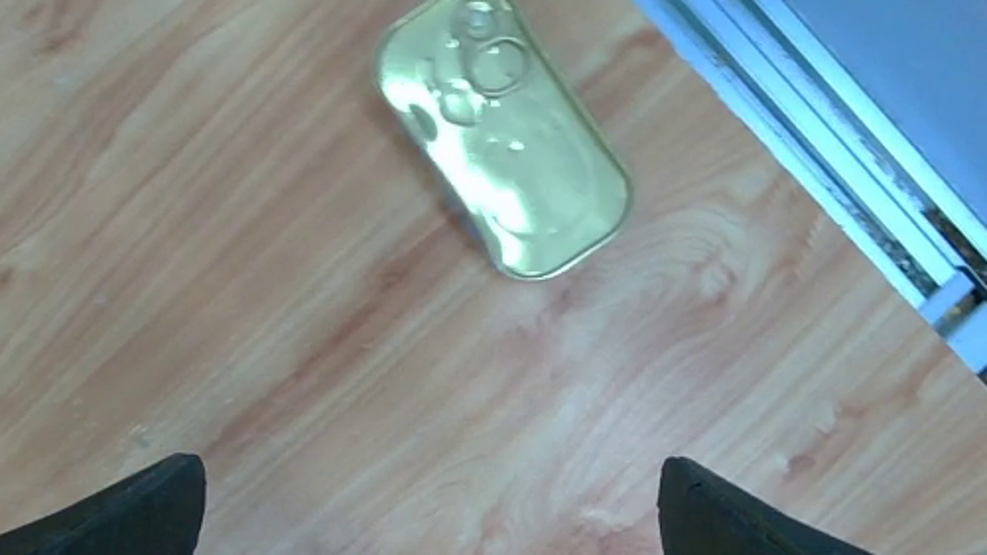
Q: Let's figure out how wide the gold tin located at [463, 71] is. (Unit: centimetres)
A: approx. 5.2 cm
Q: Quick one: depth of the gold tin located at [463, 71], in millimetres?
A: approx. 259 mm
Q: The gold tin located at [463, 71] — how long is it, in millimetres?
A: approx. 101 mm
